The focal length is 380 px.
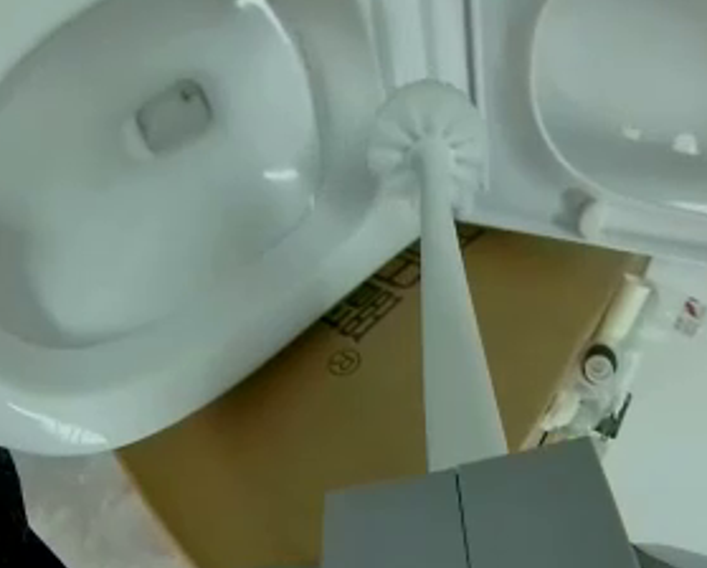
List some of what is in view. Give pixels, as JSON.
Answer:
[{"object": "handle", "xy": [449, 366]}, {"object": "bowl", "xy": [102, 211]}]

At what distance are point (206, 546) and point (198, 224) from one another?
358 millimetres

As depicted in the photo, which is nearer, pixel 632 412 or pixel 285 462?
pixel 285 462

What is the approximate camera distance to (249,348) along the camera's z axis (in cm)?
37.6

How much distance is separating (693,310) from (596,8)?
1.773 feet

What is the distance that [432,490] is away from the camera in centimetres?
8.4

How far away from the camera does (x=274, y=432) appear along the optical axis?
37.2 cm

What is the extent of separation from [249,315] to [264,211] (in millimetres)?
178

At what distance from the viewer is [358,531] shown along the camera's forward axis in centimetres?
8.3

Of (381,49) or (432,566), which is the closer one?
(432,566)

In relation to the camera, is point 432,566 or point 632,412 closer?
point 432,566

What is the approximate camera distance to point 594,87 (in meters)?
0.33

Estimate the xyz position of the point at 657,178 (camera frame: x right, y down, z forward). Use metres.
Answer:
(0.319, -0.135, 0.334)

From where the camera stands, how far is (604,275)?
1.370ft

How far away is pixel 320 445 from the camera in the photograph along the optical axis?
0.35m

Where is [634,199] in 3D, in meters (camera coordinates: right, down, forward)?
(0.294, -0.108, 0.344)

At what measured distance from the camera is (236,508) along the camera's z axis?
330mm

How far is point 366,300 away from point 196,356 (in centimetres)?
20.2
